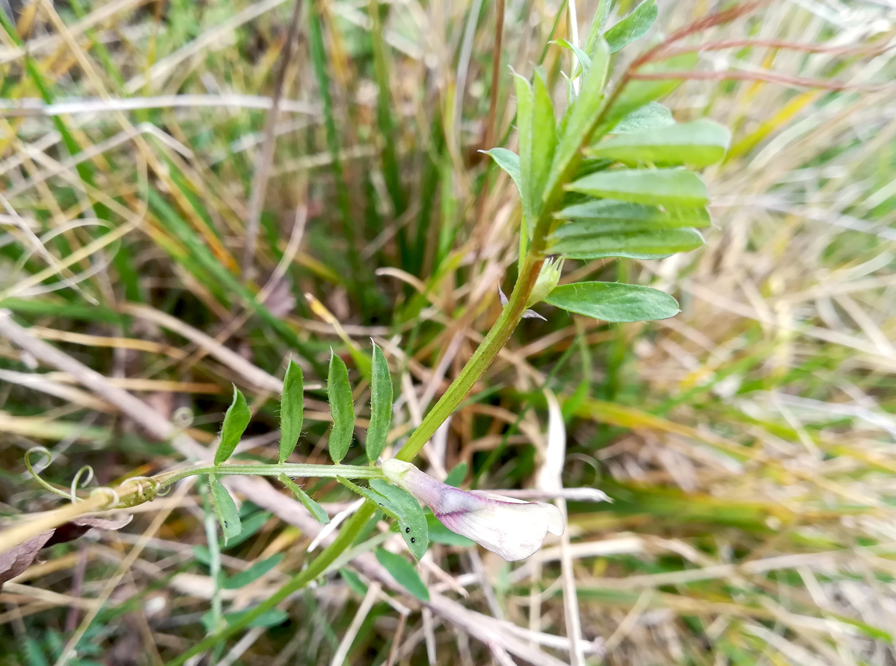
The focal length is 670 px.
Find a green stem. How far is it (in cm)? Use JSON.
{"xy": [487, 344], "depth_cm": 8.5}
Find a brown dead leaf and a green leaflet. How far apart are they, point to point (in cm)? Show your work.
Brown dead leaf: pixel (84, 526), depth ~ 10.0 cm
Green leaflet: pixel (580, 116), depth ~ 7.2 cm
Difference in the image plane ~ 8.6 cm
Depth difference = 10.0 - 7.2 = 2.8 cm
Straight-line distance = sqrt(difference in the image plane**2 + depth difference**2) = sqrt(8.6**2 + 2.8**2) = 9.0 cm
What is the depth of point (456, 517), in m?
0.085
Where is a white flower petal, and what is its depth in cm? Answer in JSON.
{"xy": [482, 513], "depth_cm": 8.5}
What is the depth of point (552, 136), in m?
0.076
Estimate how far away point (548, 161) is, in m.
0.077
